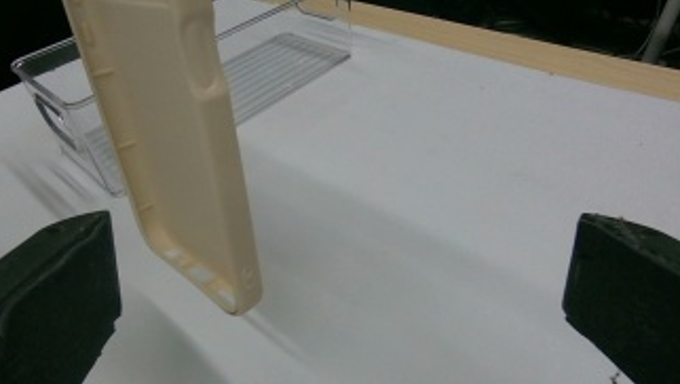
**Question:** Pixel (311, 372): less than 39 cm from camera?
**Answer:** yes

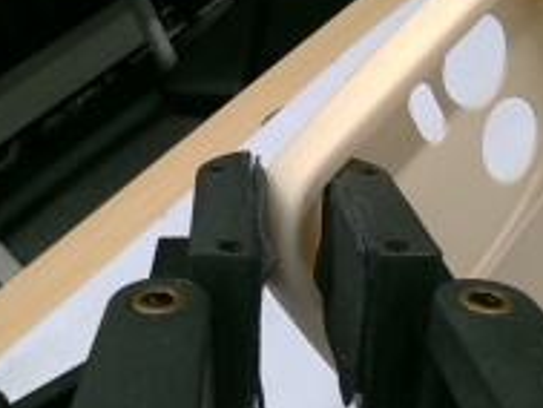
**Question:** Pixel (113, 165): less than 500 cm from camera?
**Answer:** yes

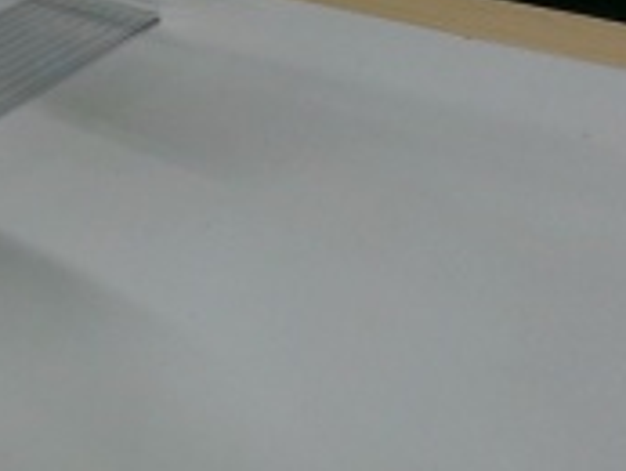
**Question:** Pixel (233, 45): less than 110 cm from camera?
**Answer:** yes

